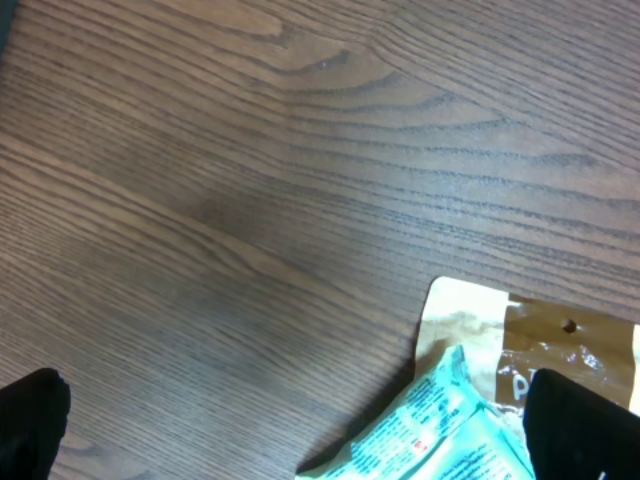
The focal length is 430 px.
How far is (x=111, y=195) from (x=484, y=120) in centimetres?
22.1

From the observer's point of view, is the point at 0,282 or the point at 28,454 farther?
the point at 0,282

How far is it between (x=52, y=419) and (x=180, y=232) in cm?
17.8

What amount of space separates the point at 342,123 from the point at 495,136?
0.085 metres

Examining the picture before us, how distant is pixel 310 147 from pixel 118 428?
0.214 meters

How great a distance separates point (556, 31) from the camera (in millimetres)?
242

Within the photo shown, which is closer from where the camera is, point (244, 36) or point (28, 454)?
point (28, 454)

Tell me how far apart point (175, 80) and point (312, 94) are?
8.1 centimetres

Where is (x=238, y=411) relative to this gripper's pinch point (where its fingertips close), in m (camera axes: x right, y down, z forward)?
(-0.043, 0.072, 0.170)

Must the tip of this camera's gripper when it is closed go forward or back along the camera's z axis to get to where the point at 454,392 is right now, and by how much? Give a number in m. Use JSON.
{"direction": "forward", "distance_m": 0.130}

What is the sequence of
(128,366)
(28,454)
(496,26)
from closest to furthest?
(28,454)
(496,26)
(128,366)

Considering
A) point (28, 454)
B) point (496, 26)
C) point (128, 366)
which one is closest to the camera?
point (28, 454)

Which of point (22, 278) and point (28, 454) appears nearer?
point (28, 454)

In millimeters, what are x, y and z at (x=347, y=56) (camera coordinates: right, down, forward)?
(15, -103, 245)

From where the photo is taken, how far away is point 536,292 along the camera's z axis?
25.5 cm

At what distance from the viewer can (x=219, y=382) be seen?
0.263 m

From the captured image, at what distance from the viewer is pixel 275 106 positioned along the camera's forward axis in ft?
0.812

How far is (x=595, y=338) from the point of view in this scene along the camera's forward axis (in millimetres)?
255

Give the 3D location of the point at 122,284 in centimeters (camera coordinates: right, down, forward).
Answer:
(-12.2, 2.8, 25.8)

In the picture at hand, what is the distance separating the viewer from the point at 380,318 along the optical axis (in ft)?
0.846

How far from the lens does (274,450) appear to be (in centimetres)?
26.6

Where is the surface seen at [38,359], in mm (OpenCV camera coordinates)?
(-181, 77, 264)

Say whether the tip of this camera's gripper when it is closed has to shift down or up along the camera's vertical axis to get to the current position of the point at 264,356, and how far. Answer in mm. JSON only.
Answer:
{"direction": "down", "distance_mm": 37}

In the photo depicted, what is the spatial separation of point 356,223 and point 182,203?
104mm

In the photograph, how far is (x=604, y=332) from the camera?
255 millimetres

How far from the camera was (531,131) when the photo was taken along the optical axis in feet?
0.812

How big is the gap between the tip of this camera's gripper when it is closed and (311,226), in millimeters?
164
